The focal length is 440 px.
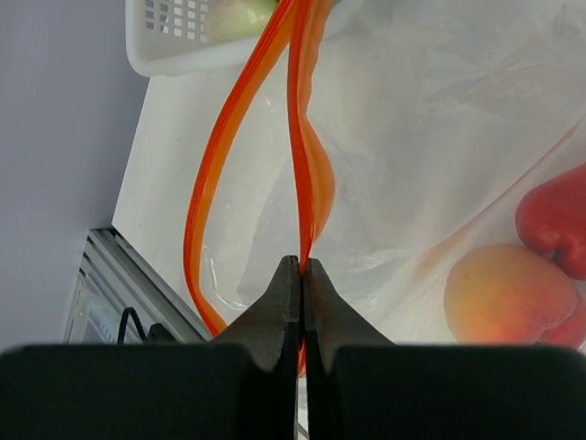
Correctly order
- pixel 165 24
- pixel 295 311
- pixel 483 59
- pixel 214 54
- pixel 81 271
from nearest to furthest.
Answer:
1. pixel 295 311
2. pixel 483 59
3. pixel 214 54
4. pixel 165 24
5. pixel 81 271

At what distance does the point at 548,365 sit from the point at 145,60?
429mm

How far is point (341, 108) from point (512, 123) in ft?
0.476

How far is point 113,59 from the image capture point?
578 mm

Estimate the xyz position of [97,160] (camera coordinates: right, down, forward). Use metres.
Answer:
(-0.282, -0.086, 0.640)

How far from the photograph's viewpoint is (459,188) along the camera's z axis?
0.325 meters

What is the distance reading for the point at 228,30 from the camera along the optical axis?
37.3cm

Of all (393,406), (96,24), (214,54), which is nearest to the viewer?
(393,406)

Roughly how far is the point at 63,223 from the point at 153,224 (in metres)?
0.173

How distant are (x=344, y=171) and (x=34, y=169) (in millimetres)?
433

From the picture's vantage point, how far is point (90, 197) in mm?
665

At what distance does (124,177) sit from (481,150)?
0.489 meters

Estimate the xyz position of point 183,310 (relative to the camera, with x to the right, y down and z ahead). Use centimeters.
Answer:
(-13.7, 11.3, 56.0)

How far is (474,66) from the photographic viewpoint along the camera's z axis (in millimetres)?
315

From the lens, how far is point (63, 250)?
2.234ft

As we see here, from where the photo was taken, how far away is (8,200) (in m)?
0.582

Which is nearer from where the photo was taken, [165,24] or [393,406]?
[393,406]

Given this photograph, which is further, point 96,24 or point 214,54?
point 96,24

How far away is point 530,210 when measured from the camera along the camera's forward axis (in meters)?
0.281

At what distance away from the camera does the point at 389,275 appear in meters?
0.365

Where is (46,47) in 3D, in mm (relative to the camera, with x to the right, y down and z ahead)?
(-289, -202, 517)

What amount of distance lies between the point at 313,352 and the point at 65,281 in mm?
742

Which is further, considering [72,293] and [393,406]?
[72,293]
